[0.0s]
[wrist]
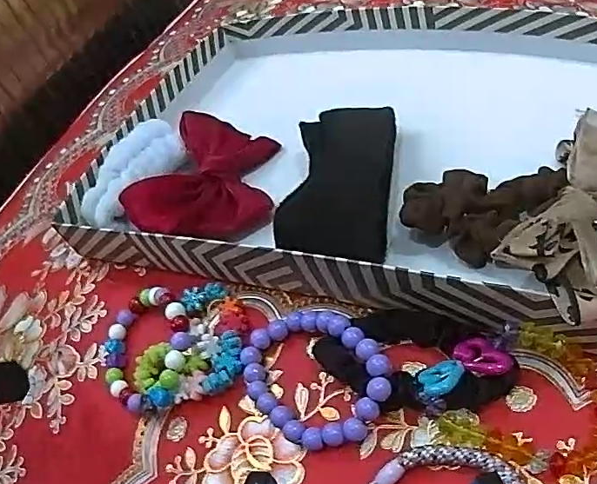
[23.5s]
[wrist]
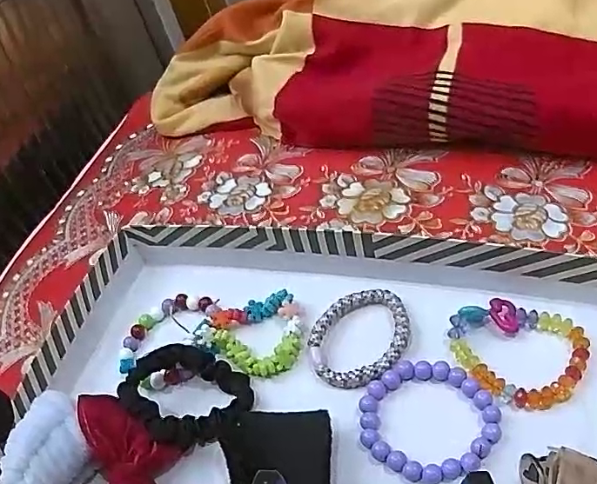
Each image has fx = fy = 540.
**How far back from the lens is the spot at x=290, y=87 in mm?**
439 millimetres

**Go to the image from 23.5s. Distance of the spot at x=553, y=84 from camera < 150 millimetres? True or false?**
False

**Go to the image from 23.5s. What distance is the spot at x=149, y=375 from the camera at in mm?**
286 millimetres

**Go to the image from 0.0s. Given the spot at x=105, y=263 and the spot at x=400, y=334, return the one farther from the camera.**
The spot at x=105, y=263

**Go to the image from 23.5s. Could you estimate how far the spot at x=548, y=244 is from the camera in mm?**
310 millimetres

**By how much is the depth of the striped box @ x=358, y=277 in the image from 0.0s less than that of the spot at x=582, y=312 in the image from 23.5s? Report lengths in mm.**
46 millimetres

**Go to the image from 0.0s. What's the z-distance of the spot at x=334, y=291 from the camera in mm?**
237 millimetres

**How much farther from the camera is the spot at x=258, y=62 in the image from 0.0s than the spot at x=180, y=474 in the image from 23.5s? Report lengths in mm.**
177 millimetres

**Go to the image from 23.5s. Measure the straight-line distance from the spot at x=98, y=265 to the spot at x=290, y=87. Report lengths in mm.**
211 millimetres

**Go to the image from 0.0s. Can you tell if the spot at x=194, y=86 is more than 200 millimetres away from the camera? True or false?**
True

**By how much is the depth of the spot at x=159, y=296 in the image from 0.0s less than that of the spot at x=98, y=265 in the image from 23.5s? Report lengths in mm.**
78 millimetres

